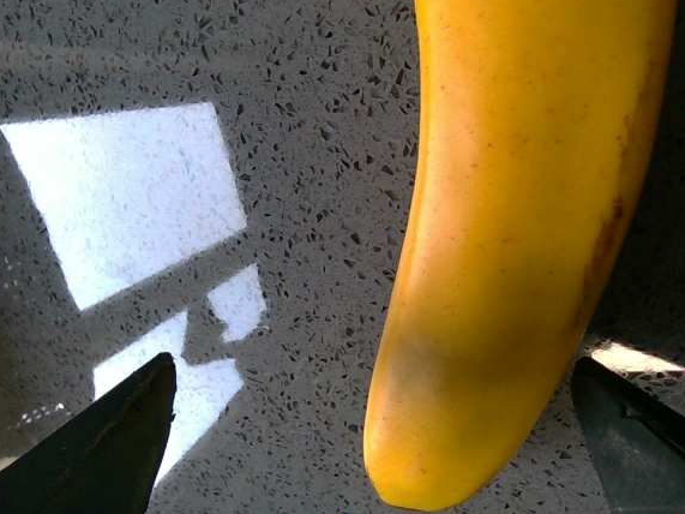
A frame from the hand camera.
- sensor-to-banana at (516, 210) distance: 2.9 inches
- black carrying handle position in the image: not found
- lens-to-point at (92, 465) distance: 2.7 inches
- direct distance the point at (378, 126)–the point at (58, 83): 4.1 inches
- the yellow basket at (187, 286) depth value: not in frame
